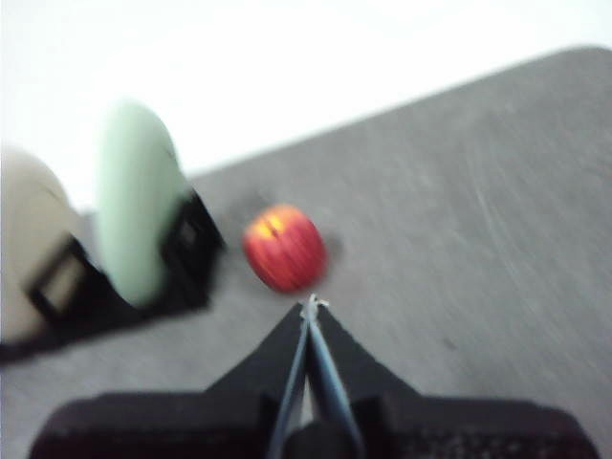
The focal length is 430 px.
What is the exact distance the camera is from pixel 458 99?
0.678 meters

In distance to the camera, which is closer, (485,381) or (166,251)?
(485,381)

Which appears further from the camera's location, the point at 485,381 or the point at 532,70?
the point at 532,70

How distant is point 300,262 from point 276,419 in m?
0.307

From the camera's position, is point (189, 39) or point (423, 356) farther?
point (189, 39)

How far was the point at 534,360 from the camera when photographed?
273 millimetres

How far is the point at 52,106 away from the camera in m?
0.741

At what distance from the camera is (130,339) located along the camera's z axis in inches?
17.34

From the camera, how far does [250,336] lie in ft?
1.259

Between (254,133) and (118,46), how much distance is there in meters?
0.251

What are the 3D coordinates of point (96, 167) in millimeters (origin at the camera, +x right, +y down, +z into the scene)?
(-175, -48, 348)

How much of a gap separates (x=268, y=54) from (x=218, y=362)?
1.688ft

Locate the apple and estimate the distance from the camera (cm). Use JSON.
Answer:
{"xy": [285, 248], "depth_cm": 37.7}

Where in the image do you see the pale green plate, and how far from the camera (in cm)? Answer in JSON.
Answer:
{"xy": [136, 203], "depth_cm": 37.1}

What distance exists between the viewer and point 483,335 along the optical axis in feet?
0.988

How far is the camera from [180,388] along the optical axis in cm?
35.8

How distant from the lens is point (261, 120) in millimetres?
756

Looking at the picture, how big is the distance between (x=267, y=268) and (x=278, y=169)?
13.19 inches

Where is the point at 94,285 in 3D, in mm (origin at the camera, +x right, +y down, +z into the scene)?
(-267, 70, 527)
